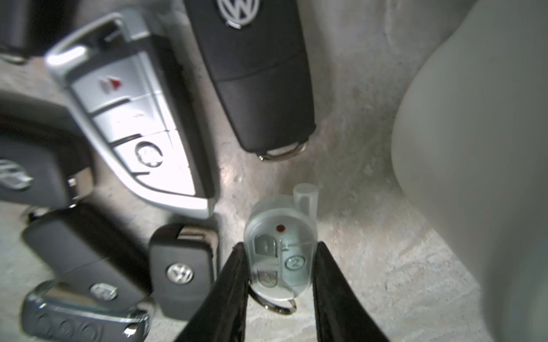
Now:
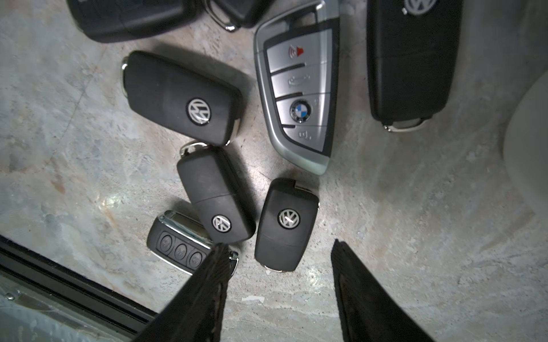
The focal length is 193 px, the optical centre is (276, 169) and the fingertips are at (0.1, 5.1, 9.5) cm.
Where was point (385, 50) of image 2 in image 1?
[221, 73]
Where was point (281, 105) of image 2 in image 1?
[121, 151]
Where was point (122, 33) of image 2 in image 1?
out of view
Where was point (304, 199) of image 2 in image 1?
[191, 248]
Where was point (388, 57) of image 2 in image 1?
[228, 80]
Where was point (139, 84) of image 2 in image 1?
out of view
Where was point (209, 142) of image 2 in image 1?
[48, 206]
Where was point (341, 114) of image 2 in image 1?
[214, 145]
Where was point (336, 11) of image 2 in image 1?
[144, 28]
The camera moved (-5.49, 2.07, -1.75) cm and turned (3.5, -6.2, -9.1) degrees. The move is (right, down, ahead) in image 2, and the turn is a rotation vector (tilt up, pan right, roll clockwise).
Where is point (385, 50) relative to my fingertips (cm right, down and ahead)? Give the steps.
In image 1: (221, 73)
Lens distortion: small
With the camera's turn undone = (221, 73) rotated by (-3.5, 6.2, 9.1) degrees = (258, 84)
Disparity in x = 258 − 385 = -127 px
Pixels from centre = 258 − 276 = -18 px
Depth = (focal length × move right − pixels from centre × move ahead) / disparity = (193 × (-5.49) − (-18) × (-1.75)) / (-127) = (-1059.57 − 31.5) / (-127) = -1091.07 / (-127) = 8.6 cm
Right of the camera ≈ 4.8 cm
Down from the camera ≈ -4.9 cm
From the fingertips = (right, down, depth) − fingertips = (4.8, -4.9, 8.6) − (0.1, 5.1, 9.5) = (4.7, -10.0, -0.9) cm
Is that point where the fingertips would close? no
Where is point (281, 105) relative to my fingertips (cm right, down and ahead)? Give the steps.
In image 1: (121, 151)
Lens distortion: small
With the camera's turn undone = (121, 151) rotated by (-3.5, 6.2, 9.1) degrees = (157, 143)
Disparity in x = 157 − 281 = -124 px
Pixels from centre = 157 − 276 = -119 px
Depth = (focal length × move right − pixels from centre × move ahead) / disparity = (193 × (-5.49) − (-119) × (-1.75)) / (-124) = (-1059.57 − 208.25) / (-124) = -1267.82 / (-124) = 10.2 cm
Right of the camera ≈ 0.3 cm
Down from the camera ≈ -3.1 cm
From the fingertips = (right, down, depth) − fingertips = (0.3, -3.1, 10.2) − (0.1, 5.1, 9.5) = (0.2, -8.2, 0.7) cm
Is that point where the fingertips would close? no
